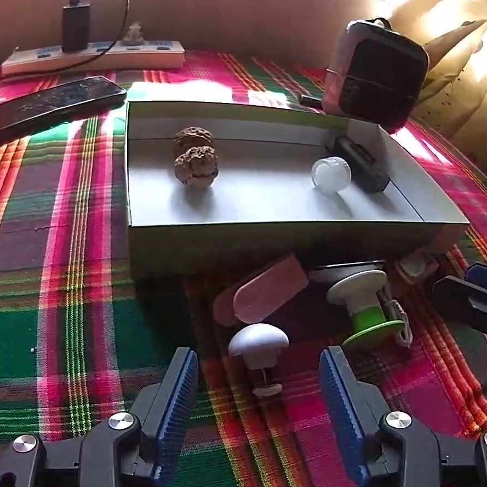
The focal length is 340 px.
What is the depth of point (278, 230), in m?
0.166
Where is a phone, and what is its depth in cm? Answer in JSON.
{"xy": [30, 113], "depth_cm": 23.1}
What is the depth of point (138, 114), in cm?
23.1
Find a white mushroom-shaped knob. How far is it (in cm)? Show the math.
Pixel: (258, 343)
Edges: (238, 331), (277, 357)
Apparent size = √((277 - 238)² + (357 - 331)²) = 47 px
True size ≈ 2.0 cm
Distance = focal length × true size / apparent size = 340 × 2.0 / 47 = 14.5 cm
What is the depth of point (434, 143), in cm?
45.6
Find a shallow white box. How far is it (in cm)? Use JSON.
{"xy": [262, 210], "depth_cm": 22.3}
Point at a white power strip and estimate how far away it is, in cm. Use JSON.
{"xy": [152, 54], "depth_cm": 36.5}
